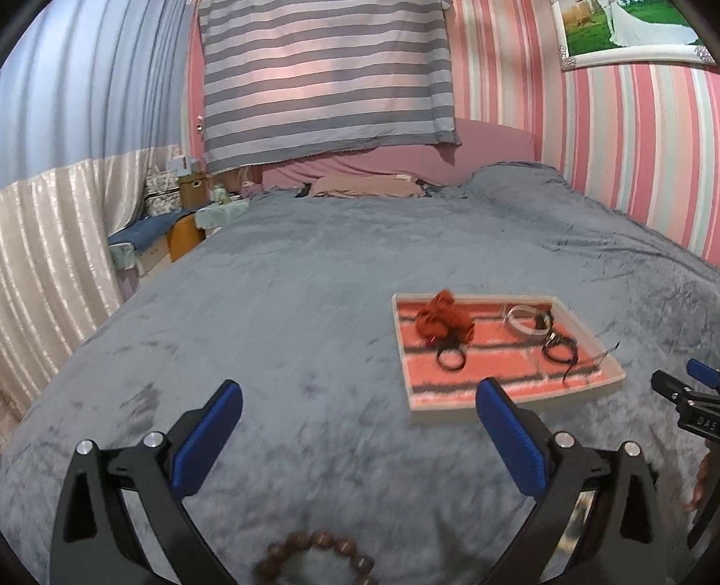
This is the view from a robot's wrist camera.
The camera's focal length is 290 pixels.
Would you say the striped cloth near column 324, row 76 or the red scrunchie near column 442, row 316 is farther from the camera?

The striped cloth.

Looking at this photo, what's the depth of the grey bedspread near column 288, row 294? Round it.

55cm.

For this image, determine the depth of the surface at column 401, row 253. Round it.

74cm.

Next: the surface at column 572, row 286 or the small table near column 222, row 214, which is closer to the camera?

The surface at column 572, row 286.

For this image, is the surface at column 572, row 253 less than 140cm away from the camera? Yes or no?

Yes.

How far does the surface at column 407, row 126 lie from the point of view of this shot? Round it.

165cm.

